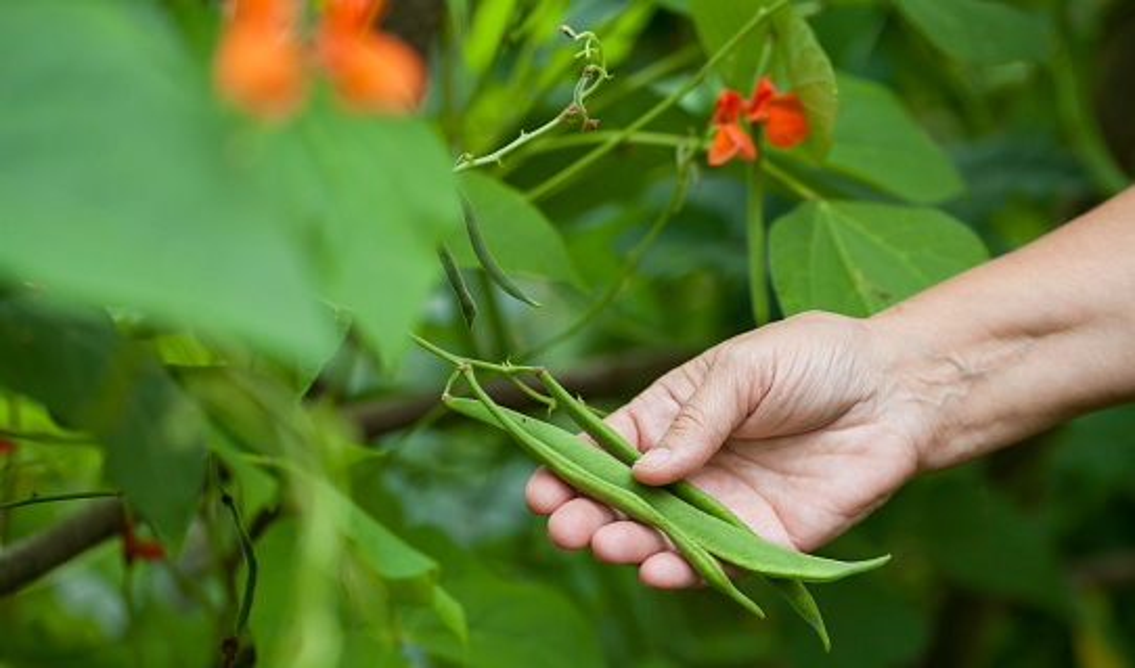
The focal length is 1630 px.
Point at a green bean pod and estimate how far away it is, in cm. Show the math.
Pixel: (683, 511)
Opposite edges: (453, 398), (868, 570)
Size in the image = sqrt((868 - 453)^2 + (570 - 398)^2) = 449 px
Physical size ≈ 18.1 cm
Distance = focal length * physical size / size in the image = 1630 * 18.1 / 449 = 65.7 cm
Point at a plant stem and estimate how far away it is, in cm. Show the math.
Pixel: (622, 271)
Opposite edges: (522, 361), (690, 160)
Size in the image = sqrt((690 - 522)^2 + (361 - 160)^2) = 262 px
Physical size ≈ 12.5 cm
Distance = focal length * physical size / size in the image = 1630 * 12.5 / 262 = 77.8 cm
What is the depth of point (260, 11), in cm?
43.5
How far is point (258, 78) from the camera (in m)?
0.420
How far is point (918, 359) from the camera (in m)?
0.795
